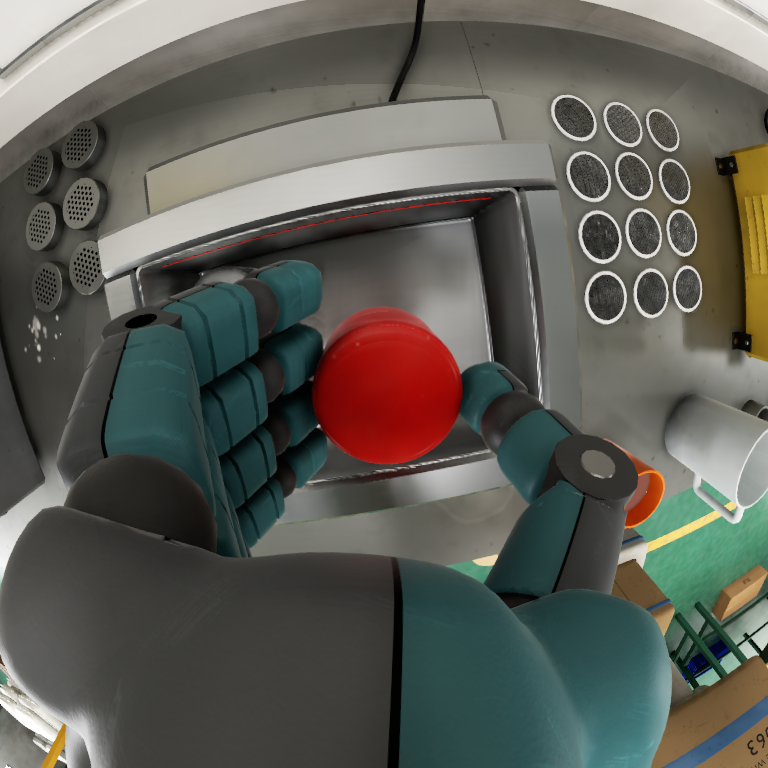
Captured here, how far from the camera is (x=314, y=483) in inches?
9.65

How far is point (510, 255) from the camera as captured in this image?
0.235 m

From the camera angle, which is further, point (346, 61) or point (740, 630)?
point (740, 630)

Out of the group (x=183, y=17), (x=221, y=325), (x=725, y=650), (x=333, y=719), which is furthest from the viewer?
(x=725, y=650)

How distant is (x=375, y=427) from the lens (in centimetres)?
15.9

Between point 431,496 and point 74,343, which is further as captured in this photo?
point 74,343

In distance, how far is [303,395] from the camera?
0.548ft

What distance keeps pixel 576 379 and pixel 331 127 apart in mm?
278

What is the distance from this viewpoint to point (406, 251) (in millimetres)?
301

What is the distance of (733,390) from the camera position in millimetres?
471

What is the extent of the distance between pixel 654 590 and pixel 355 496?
79.8 cm

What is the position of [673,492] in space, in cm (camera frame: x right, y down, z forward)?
(50.5, 18.9, 51.5)

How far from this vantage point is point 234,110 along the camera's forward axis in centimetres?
35.2

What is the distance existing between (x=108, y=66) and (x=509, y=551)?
484mm

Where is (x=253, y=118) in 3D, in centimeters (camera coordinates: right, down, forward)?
(-15.4, -31.3, 35.7)

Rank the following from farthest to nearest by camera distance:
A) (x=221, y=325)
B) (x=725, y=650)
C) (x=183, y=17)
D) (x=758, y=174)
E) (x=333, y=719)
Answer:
(x=725, y=650) → (x=758, y=174) → (x=183, y=17) → (x=221, y=325) → (x=333, y=719)

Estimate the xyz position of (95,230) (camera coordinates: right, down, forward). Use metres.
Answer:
(-0.383, -0.204, 0.378)

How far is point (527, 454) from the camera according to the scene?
4.87 inches

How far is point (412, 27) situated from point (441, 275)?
35.4cm

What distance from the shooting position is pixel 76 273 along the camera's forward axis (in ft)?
1.219

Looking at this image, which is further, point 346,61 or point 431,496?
point 346,61

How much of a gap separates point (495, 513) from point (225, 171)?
520 mm

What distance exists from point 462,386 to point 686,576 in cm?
271.2
